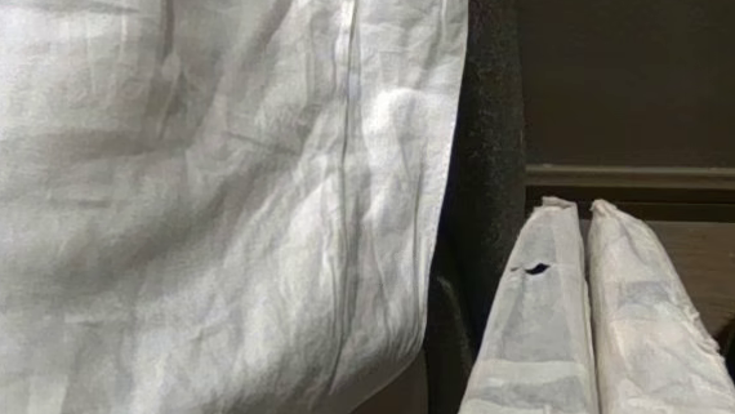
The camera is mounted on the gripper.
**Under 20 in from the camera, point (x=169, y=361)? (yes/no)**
yes

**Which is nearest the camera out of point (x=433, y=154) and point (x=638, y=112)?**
point (x=433, y=154)

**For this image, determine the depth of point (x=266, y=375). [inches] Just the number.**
8.5

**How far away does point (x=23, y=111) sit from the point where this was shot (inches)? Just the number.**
7.7

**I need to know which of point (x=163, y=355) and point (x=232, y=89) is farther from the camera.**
point (x=232, y=89)

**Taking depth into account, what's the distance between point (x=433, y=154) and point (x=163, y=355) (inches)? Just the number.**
4.7

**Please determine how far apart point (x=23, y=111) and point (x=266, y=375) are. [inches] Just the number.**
3.2

